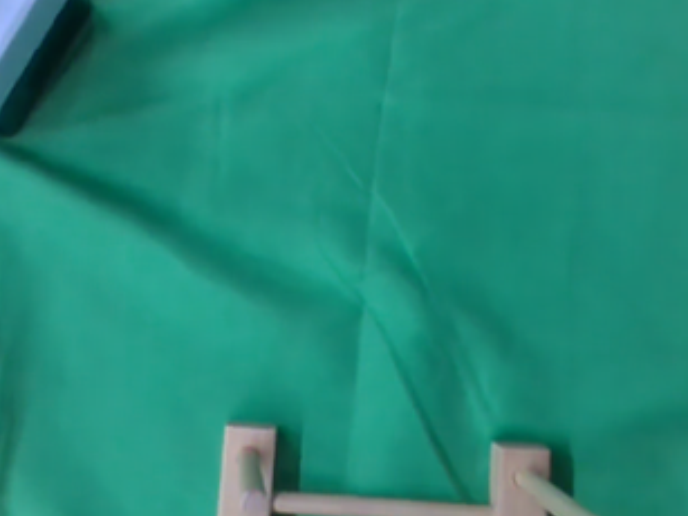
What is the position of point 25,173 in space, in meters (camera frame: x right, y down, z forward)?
(-0.134, -0.035, 0.419)

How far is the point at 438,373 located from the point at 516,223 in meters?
0.072

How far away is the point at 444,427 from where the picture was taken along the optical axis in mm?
428

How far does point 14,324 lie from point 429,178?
0.185m

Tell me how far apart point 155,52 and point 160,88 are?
15 mm

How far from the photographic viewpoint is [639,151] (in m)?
0.439

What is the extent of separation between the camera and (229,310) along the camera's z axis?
0.424m

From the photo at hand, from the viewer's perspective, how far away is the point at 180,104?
425 millimetres

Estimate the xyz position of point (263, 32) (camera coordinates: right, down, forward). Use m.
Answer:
(-0.034, -0.096, 0.429)

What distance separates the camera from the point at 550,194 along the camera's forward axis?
0.436m

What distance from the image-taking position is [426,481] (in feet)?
1.400

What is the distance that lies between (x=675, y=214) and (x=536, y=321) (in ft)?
0.244

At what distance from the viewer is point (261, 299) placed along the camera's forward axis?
1.395ft

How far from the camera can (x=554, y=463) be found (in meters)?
0.431

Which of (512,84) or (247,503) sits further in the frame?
(512,84)

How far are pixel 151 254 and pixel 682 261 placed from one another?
0.224m

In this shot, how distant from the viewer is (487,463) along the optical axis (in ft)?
1.407

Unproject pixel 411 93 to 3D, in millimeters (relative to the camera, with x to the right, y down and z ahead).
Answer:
(28, -70, 433)

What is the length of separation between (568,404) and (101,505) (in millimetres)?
200
